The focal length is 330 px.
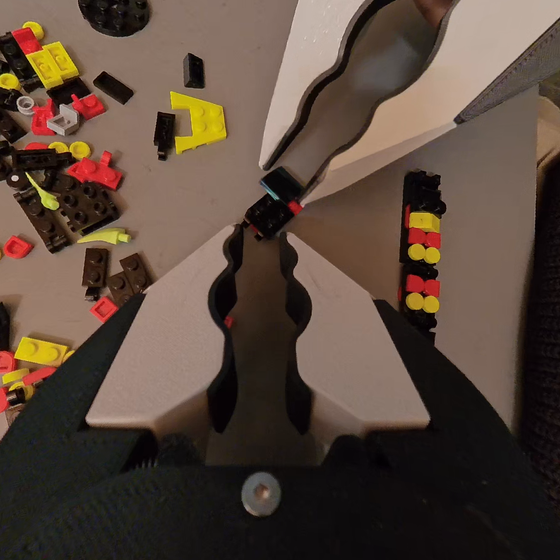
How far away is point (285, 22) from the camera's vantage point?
18.0 centimetres

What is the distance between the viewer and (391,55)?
19.5 cm

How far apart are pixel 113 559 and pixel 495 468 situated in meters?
0.061

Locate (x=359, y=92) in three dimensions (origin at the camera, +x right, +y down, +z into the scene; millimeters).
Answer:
(44, -107, 184)

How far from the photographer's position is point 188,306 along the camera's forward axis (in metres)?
0.091

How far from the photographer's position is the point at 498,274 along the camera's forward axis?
0.603 feet

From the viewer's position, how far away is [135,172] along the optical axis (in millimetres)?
146

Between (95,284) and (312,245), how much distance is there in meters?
0.097

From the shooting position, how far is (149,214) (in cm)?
14.5

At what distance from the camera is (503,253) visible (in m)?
0.187

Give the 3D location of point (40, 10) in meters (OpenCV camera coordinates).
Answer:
(-0.114, -0.129, 0.147)

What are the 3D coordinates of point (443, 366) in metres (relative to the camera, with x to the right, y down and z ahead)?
(0.037, 0.019, 0.078)

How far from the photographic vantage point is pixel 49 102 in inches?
5.42

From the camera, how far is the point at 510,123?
20.7cm
